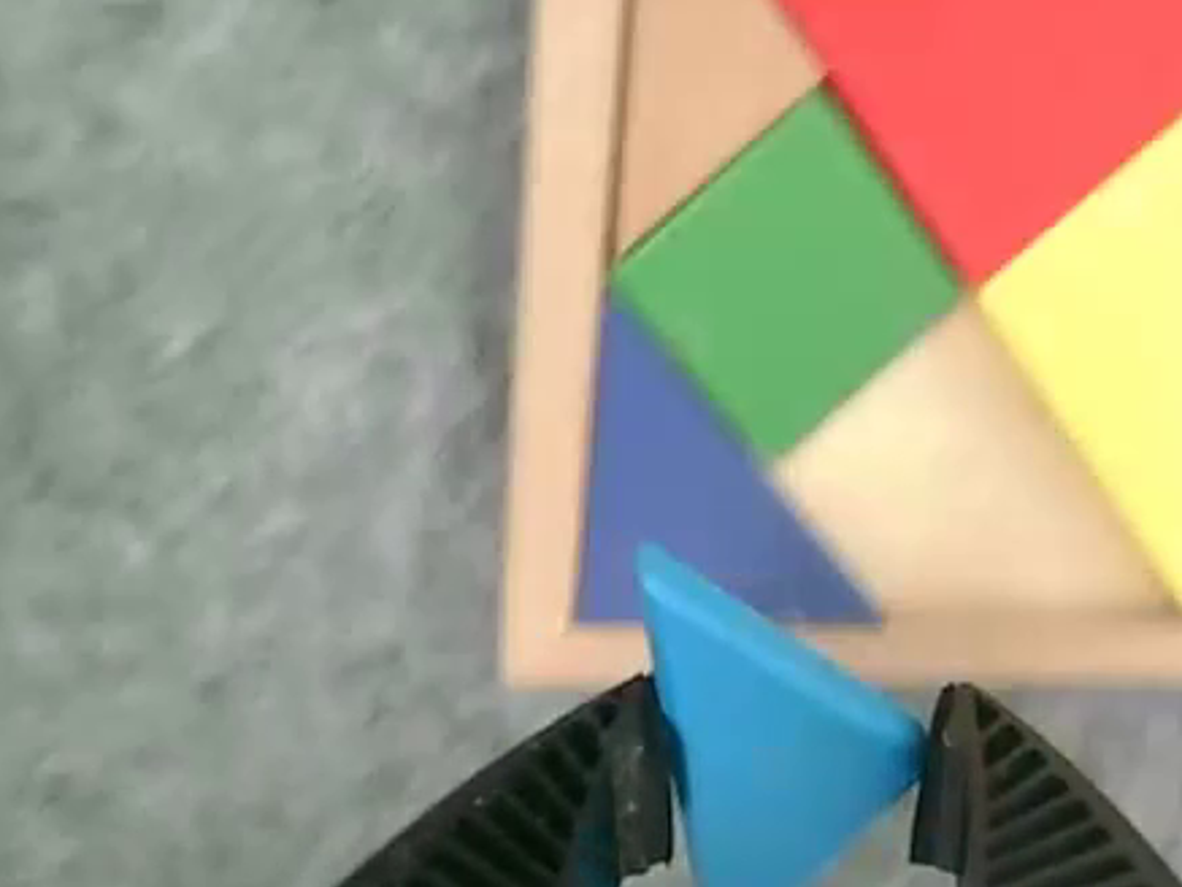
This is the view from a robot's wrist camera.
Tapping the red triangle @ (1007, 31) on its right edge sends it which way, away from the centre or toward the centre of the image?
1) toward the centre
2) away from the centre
1)
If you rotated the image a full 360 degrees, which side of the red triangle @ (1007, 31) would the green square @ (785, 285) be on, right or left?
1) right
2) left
2)
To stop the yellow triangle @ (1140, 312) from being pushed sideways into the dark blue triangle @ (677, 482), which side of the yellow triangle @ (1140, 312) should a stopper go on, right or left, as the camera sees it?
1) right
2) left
2)
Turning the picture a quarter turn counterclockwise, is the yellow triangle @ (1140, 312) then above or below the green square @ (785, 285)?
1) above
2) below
1)
